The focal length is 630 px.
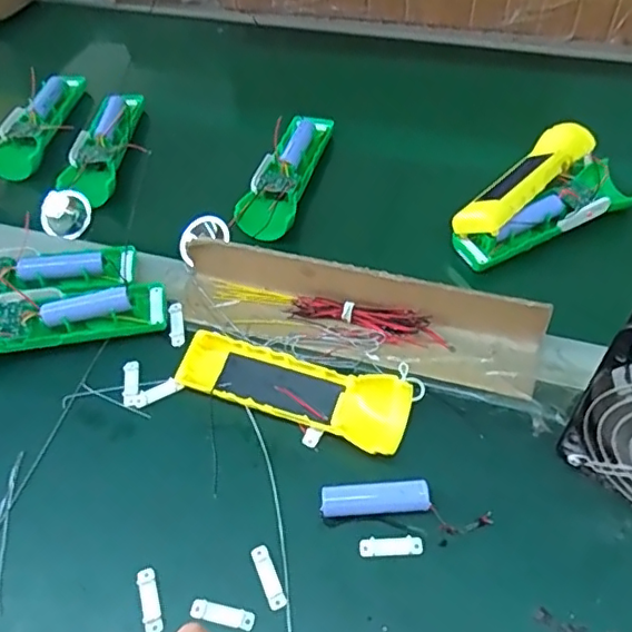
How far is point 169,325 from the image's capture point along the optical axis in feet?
1.622

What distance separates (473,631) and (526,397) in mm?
159

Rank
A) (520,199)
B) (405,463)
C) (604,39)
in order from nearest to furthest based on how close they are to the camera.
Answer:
1. (405,463)
2. (520,199)
3. (604,39)

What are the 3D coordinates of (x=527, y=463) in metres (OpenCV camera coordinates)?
(0.138, 0.096, 0.412)

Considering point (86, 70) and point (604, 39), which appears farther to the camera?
point (86, 70)

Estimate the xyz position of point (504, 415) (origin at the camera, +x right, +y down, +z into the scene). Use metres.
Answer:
(0.130, 0.069, 0.436)

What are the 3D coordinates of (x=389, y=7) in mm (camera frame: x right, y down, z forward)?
(90, -376, 767)

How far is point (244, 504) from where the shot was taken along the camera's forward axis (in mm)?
406

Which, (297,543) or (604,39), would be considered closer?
(297,543)

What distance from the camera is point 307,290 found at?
490 millimetres

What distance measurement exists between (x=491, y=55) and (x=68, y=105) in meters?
0.508

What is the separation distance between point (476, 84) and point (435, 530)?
616 millimetres

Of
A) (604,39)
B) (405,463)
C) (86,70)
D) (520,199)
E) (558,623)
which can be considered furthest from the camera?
(86,70)

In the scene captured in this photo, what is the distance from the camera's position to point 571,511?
391 mm

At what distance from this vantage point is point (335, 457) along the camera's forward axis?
422 mm

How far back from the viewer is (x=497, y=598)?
36.4cm

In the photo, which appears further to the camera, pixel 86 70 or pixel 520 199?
pixel 86 70

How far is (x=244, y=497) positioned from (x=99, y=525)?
0.313 ft

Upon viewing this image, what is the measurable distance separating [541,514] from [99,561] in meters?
0.277

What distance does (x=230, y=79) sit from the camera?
35.88 inches

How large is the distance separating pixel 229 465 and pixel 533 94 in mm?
625

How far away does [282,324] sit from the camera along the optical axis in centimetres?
48.7

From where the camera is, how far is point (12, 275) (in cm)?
51.3
